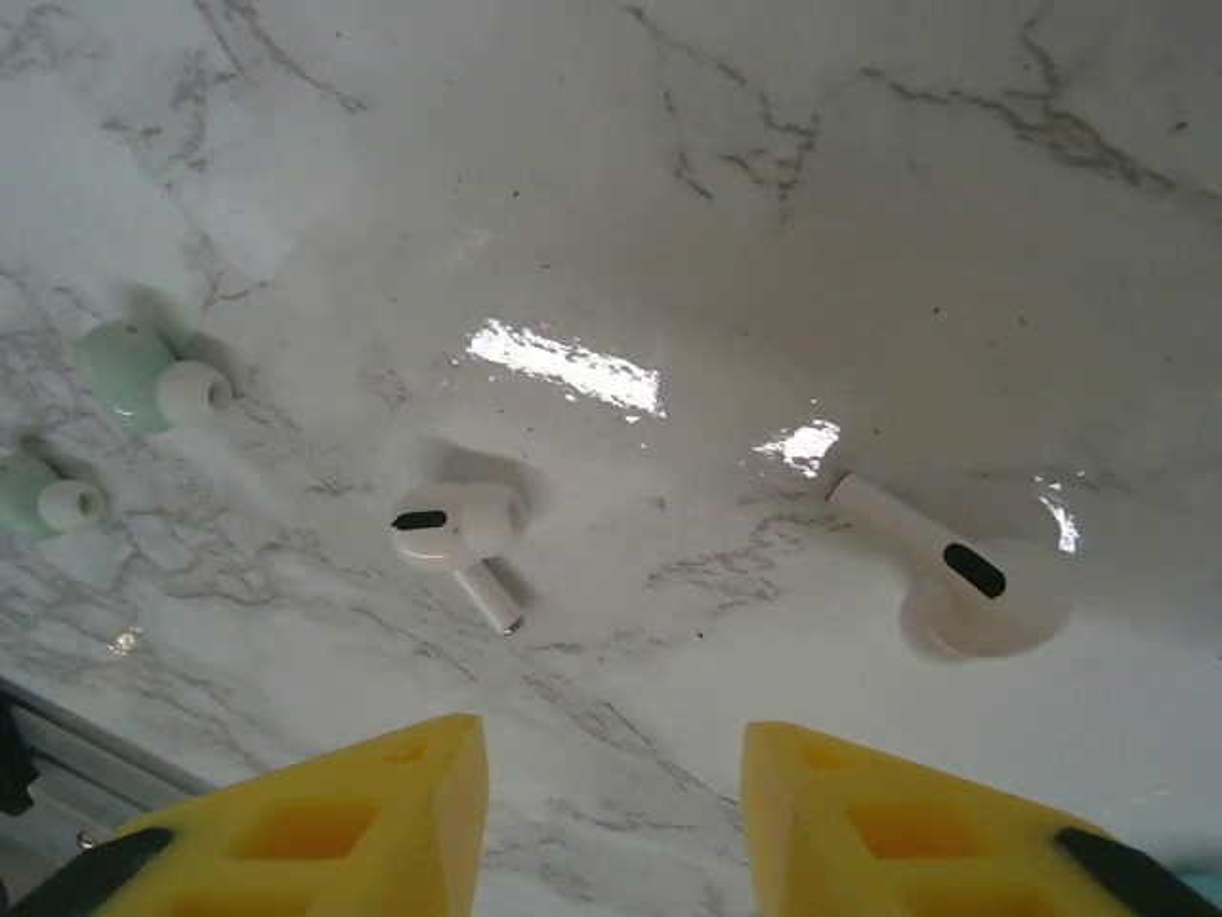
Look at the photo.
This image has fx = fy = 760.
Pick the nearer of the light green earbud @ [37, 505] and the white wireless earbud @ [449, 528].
white wireless earbud
